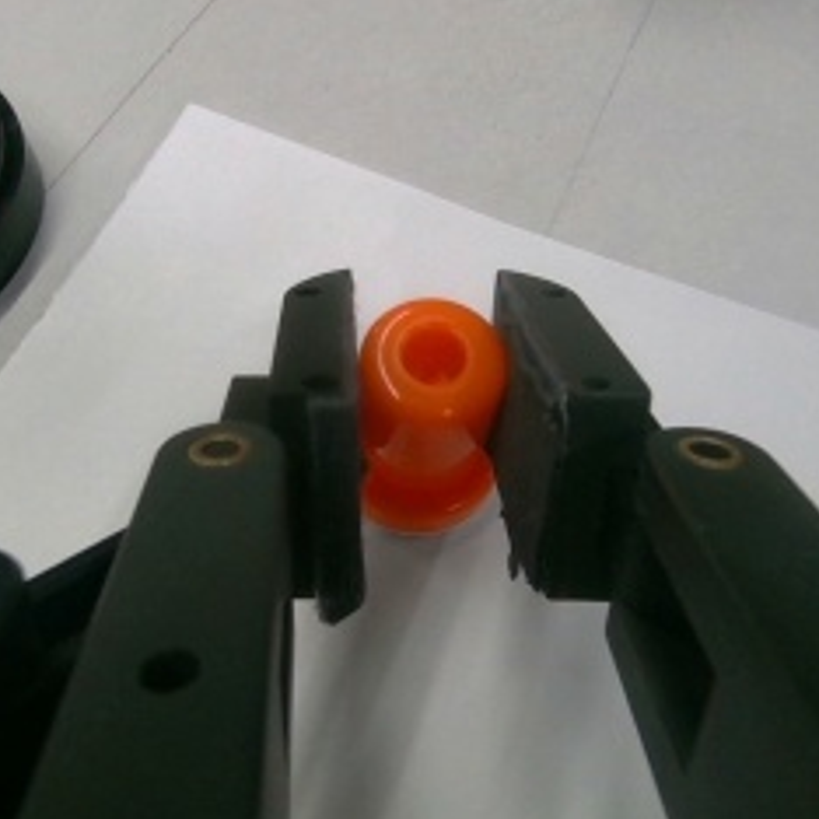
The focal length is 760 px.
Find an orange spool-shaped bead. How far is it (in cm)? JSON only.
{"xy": [428, 351], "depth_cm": 9.7}
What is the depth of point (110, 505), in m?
0.11
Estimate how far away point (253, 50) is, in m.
0.16
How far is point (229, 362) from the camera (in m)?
0.13
